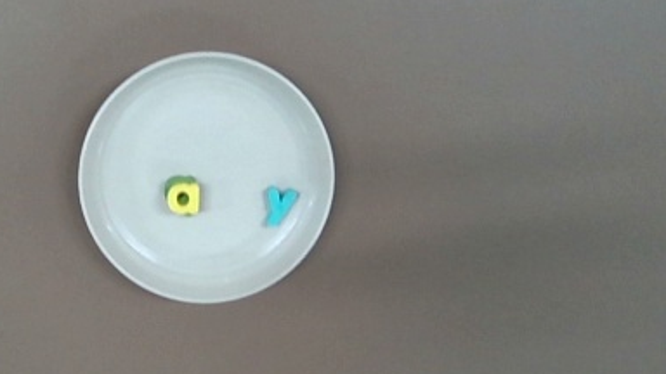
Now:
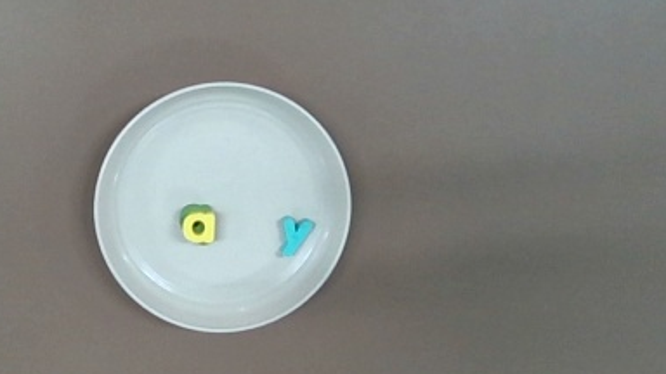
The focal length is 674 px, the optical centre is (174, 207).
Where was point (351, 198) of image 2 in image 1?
[334, 167]
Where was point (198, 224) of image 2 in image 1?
[183, 195]
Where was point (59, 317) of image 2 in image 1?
[47, 291]
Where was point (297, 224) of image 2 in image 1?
[281, 194]
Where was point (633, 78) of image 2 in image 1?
[617, 42]
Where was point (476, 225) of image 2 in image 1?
[460, 193]
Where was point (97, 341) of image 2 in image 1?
[86, 315]
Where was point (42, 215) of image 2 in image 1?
[28, 189]
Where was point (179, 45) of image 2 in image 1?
[160, 17]
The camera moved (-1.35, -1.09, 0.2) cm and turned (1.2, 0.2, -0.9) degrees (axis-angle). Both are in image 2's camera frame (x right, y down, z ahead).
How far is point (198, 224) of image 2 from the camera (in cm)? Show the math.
Same point in image 1: (183, 195)
Lens distortion: small
Corrected for the turn = (183, 195) rotated by (-1.2, -0.2, 0.9) degrees = (181, 209)
Shift in x = 181 − 198 = -17 px
Pixels from centre = 181 − 174 = 7 px
Depth = (focal length × move right − pixels from centre × move ahead) / shift = (674 × (-1.35) − 7 × 0.2) / (-17) = (-909.9 − 1.4) / (-17) = -911.3 / (-17) = 53.6 cm
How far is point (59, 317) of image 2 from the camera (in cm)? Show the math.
Same point in image 1: (47, 291)
Lens distortion: small
Corrected for the turn = (47, 291) rotated by (-1.2, -0.2, 0.9) degrees = (43, 303)
Shift in x = 43 − 59 = -16 px
Pixels from centre = 43 − 174 = -131 px
Depth = (focal length × move right − pixels from centre × move ahead) / shift = (674 × (-1.35) − (-131) × 0.2) / (-16) = (-909.9 − (-26.2)) / (-16) = -883.7 / (-16) = 55.2 cm
